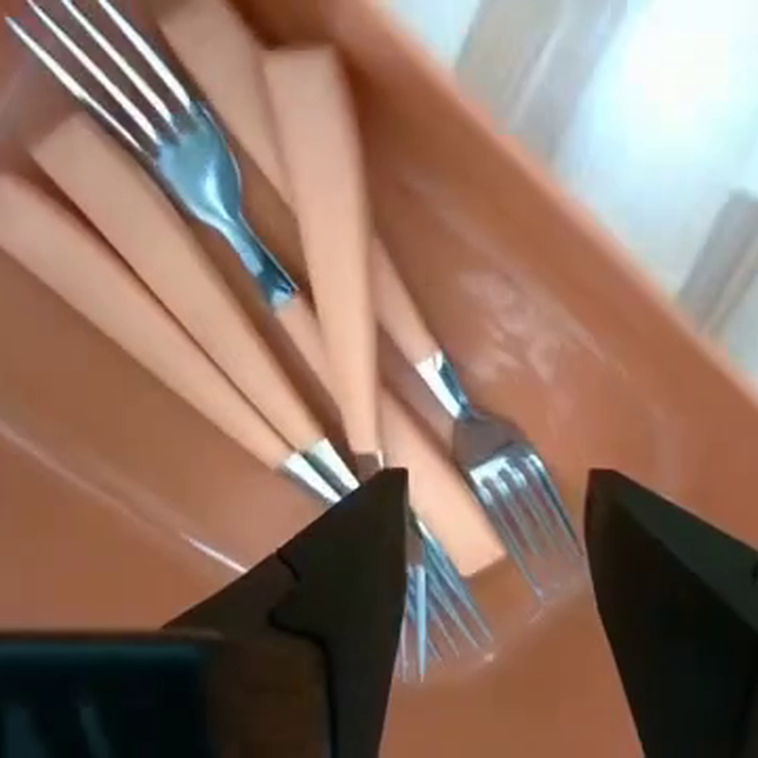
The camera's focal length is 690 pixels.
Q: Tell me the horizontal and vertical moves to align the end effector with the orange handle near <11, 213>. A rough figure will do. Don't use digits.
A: Thirteen centimetres to the left; three centimetres up
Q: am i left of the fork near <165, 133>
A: No
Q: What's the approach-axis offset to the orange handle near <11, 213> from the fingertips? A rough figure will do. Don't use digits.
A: Nine centimetres
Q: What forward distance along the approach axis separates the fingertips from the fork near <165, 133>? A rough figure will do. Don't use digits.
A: Ten centimetres
